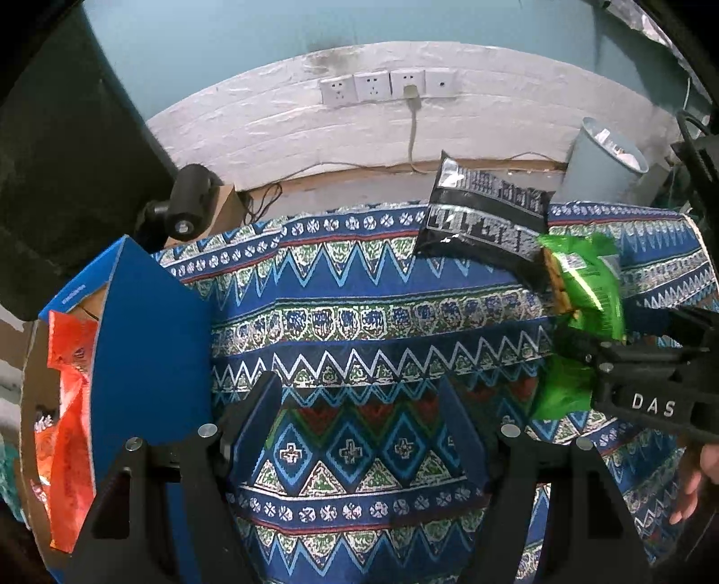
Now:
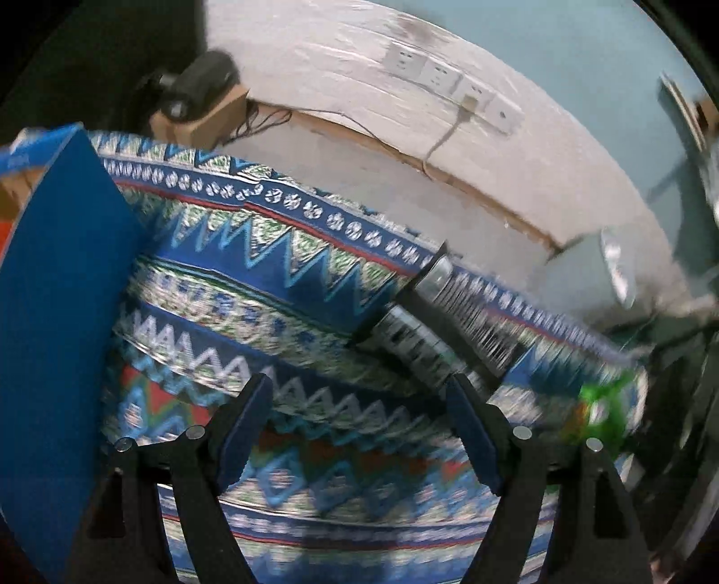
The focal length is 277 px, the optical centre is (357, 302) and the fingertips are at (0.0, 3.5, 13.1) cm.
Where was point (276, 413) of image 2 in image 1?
[377, 387]
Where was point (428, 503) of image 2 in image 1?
[555, 421]
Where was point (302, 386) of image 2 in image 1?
[385, 356]
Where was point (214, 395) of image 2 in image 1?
[315, 393]
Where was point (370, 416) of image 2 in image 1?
[459, 358]
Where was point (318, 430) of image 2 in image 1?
[418, 388]
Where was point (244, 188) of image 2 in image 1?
[273, 238]
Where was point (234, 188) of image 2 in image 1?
[266, 242]
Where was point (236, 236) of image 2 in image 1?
[284, 269]
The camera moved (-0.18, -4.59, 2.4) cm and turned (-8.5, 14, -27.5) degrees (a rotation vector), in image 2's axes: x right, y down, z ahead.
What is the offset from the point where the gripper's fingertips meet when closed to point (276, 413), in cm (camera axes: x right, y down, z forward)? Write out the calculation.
Same point in image 1: (377, 387)
Lens distortion: too large to triangulate
Depth by eye: about 14.8 cm
Right of the camera: about -4.8 cm
Down from the camera: about 6.5 cm
From the fingertips = (right, down, depth) - fingertips = (-4.8, 6.5, 14.8) - (0.0, 3.5, 13.1) = (-4.8, 3.0, 1.7) cm
Between the fingers? no
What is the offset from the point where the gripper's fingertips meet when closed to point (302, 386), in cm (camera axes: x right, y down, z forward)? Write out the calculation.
Same point in image 1: (385, 356)
Lens distortion: small
Without the rotation = (385, 356) rotated by (8.5, -14, 27.5) degrees = (301, 307)
Shift in y = 307 - 386 = -79 px
Pixels from centre = 307 - 302 = 5 px
Depth = (focal length * move down - pixels from centre * move ahead) / shift = (277 * (-4.59) - 5 * 2.4) / (-79) = (-1271.43 - 12) / (-79) = -1283.43 / (-79) = 16.2 cm
Right of the camera: about -3.4 cm
Down from the camera: about 5.1 cm
From the fingertips = (right, down, depth) - fingertips = (-3.4, 5.1, 16.2) - (0.0, 3.5, 13.1) = (-3.4, 1.6, 3.1) cm
Between the fingers? no
